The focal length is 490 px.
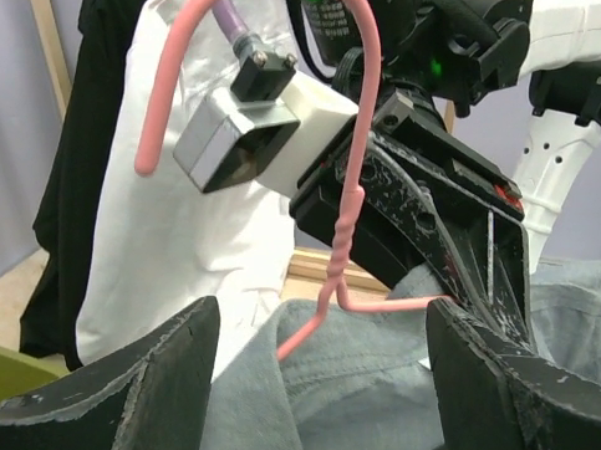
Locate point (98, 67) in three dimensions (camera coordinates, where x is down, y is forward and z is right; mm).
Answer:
(-143, 456, -184)

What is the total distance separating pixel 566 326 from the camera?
245mm

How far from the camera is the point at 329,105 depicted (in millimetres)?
208

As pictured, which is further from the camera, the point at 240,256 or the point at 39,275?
the point at 39,275

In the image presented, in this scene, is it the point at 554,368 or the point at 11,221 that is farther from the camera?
the point at 11,221

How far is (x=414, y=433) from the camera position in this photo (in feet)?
0.580

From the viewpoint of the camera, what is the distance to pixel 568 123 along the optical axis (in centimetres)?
46.8

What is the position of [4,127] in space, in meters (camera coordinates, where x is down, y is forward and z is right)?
(-0.162, 0.833, -0.494)

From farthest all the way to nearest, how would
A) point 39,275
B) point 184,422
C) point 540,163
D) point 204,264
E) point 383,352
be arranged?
point 39,275 → point 204,264 → point 540,163 → point 383,352 → point 184,422

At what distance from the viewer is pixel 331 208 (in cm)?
21.1

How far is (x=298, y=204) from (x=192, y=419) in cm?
12.1

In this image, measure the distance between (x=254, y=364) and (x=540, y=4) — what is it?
32.4cm

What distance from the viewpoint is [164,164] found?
45.0 cm

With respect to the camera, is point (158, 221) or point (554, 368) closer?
point (554, 368)

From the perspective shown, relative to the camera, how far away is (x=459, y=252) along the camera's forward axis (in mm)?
209

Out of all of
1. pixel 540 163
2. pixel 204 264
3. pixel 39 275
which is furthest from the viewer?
pixel 39 275

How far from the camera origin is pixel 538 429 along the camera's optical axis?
0.068m

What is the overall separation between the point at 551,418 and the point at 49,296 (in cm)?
74.0

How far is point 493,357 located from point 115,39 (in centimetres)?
45.8

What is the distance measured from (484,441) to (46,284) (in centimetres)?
71.8

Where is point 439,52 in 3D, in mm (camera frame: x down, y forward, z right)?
(-101, 286, 82)

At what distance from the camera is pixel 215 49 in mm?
555

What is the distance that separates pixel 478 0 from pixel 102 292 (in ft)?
1.364
